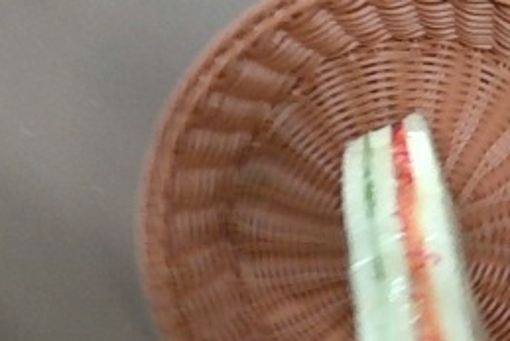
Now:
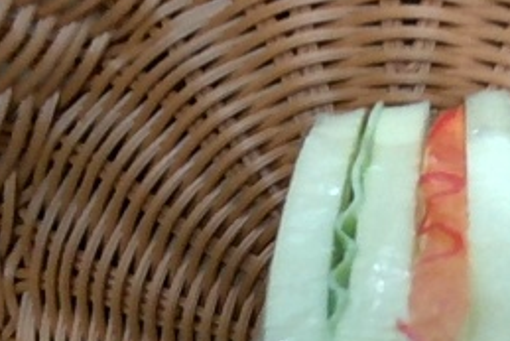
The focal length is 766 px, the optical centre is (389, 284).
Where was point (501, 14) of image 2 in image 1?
[412, 76]
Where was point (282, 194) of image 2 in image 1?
[341, 179]
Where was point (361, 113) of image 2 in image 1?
[363, 137]
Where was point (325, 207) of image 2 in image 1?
[359, 179]
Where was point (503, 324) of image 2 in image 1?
[431, 202]
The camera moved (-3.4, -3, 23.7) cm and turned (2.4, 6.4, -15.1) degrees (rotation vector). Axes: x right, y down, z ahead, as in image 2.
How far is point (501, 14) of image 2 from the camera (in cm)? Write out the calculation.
In image 1: (412, 76)
Lens distortion: small
With the camera's turn undone = (412, 76) rotated by (-2.4, -6.4, 15.1) degrees = (376, 112)
Shift in x = 376 − 501 = -125 px
Pixels from centre = 376 − 389 = -13 px
Depth = (focal length × move right − pixels from centre × move ahead) ÷ shift = (766 × (-3.4) − (-13) × 23.7) ÷ (-125) = (-2604.4 − (-308.1)) ÷ (-125) = -2296.3 ÷ (-125) = 18.4 cm
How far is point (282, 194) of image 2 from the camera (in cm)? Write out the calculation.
In image 1: (341, 179)
Lens distortion: small
With the camera's turn undone = (341, 179) rotated by (-2.4, -6.4, 15.1) degrees = (281, 190)
Shift in y = 190 − 194 = -4 px, too small to triangulate
Depth by eye ≈ 19.6 cm
